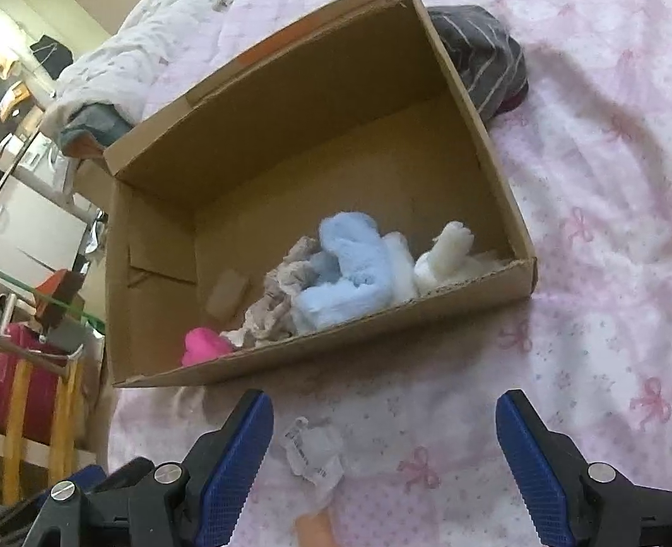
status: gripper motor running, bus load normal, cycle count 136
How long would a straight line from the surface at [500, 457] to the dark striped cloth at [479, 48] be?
~11.2 inches
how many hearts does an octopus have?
An octopus has three hearts.
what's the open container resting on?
It's resting on a bed or similar surface covered with a light patterned sheet.
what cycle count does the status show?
The status shows a cycle count of 136 cycles.
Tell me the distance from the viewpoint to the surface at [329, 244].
~9.1 inches
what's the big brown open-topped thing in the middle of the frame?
A cardboard box
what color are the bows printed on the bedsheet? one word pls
Pink
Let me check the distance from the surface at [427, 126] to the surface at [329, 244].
~5.1 inches
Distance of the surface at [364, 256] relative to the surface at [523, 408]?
~5.4 inches
